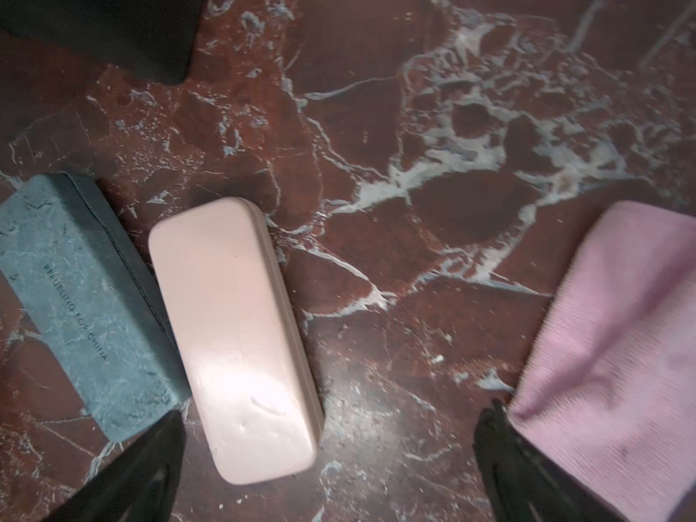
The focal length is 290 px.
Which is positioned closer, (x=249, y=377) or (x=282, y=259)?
(x=249, y=377)

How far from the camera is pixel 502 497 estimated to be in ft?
0.271

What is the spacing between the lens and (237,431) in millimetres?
181

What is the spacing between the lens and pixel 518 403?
0.634ft

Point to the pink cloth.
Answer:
(624, 352)

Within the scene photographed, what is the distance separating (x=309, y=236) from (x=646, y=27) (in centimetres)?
23.0

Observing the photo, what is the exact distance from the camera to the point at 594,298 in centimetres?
18.2

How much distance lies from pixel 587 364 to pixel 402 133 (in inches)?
6.73

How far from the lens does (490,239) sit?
0.638 ft

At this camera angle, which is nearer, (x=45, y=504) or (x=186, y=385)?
(x=186, y=385)

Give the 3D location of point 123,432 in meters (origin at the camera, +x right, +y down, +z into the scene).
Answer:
(-0.147, 0.105, 0.183)

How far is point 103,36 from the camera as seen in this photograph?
13.4 cm

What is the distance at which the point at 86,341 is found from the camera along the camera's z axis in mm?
176

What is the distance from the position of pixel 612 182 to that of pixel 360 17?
7.20 inches

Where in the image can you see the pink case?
[235, 333]

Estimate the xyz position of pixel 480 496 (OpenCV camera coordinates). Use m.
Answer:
(0.090, 0.151, 0.210)

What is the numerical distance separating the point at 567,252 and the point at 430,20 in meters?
0.161

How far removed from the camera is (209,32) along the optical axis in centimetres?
18.9

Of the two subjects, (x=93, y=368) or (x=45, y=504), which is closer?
(x=93, y=368)
